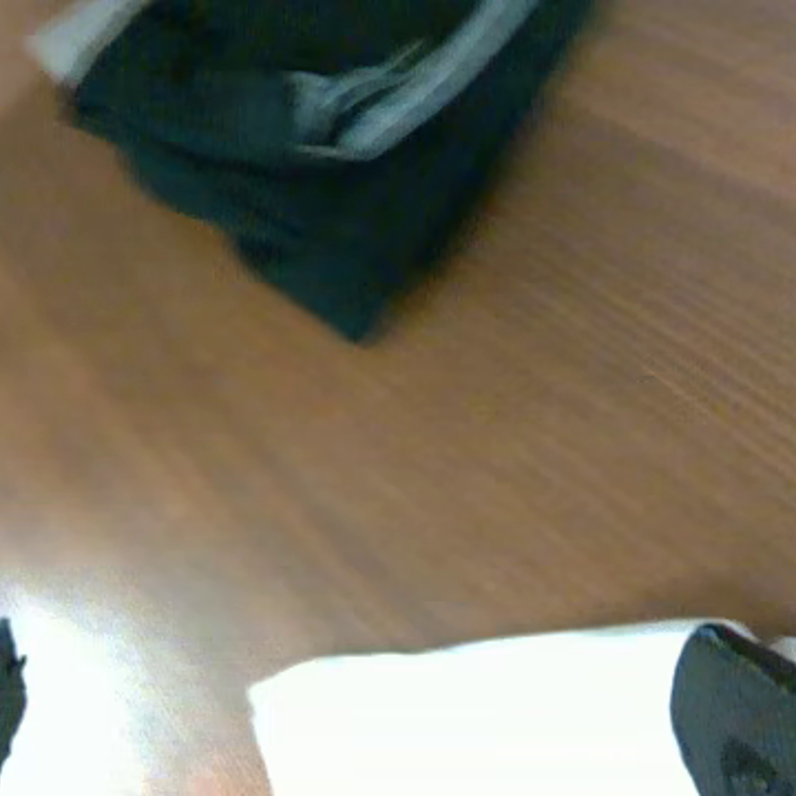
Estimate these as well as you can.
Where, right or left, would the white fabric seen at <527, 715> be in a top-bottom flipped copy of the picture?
right

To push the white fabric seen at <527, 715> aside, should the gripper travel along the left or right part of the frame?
right

